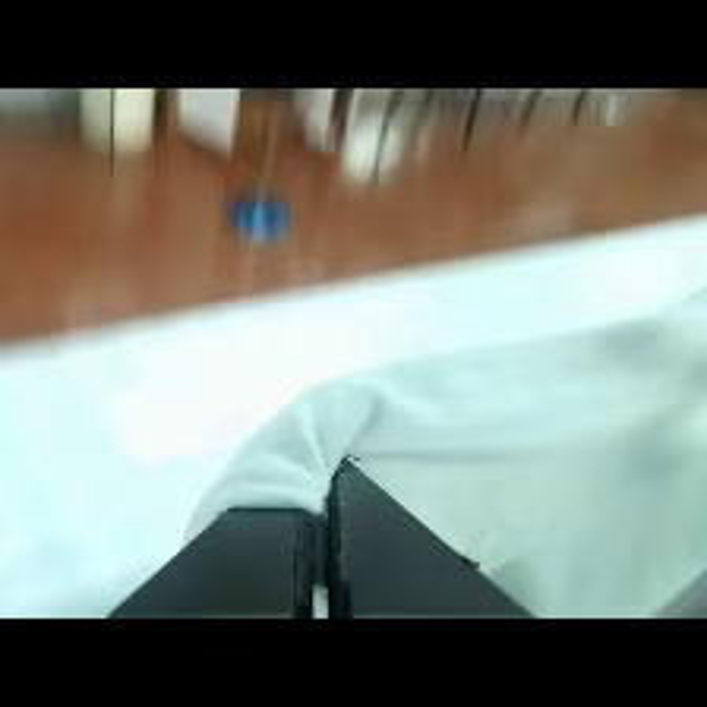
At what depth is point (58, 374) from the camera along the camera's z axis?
3.067ft

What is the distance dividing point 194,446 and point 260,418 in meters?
0.098

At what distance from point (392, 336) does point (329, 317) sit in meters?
0.099

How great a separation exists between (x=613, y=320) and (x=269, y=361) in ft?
2.062

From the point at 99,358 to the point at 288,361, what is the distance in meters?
0.250

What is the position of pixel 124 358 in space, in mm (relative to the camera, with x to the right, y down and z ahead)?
(-265, -10, 981)

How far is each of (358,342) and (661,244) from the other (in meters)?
0.797

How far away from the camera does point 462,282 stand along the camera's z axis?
1278mm

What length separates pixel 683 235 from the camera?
1.594 meters

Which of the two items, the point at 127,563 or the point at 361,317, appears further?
the point at 361,317

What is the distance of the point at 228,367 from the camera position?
39.79 inches

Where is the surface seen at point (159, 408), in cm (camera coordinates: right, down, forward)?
(-20.9, 5.3, 93.1)

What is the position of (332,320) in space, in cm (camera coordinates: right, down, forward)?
(0.5, -6.8, 113.3)

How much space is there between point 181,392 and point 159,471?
0.429ft

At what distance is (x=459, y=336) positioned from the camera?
3.836 ft

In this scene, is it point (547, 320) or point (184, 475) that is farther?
point (547, 320)

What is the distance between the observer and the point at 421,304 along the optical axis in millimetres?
1208

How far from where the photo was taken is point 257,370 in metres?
1.019

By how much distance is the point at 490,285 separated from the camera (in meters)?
1.287

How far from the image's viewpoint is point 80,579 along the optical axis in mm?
743
